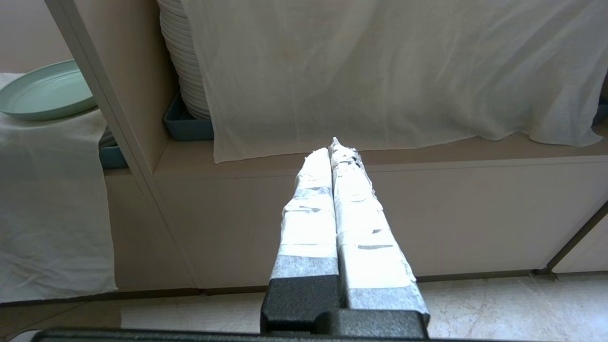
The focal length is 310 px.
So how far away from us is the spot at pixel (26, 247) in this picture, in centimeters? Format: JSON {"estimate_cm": 50.7}
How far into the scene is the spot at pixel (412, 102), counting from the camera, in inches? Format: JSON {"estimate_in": 19.5}
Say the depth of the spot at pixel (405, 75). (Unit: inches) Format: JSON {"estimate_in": 18.6}
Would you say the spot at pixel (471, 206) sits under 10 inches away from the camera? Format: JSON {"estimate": false}
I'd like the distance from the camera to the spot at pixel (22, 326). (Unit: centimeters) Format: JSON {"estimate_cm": 70.5}
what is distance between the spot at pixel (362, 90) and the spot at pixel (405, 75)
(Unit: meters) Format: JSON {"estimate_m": 0.070}
